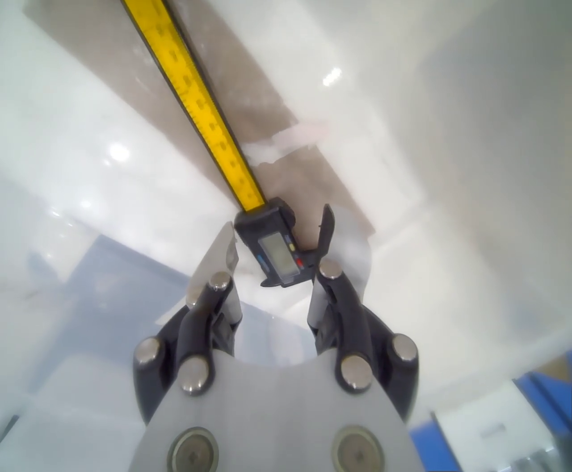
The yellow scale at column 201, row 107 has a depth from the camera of 9.7 centimeters.
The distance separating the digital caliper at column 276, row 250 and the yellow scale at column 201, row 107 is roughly 8.4 centimeters.
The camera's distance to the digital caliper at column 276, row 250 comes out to 13.0 centimeters.
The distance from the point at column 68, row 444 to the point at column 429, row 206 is 48.1 centimeters.
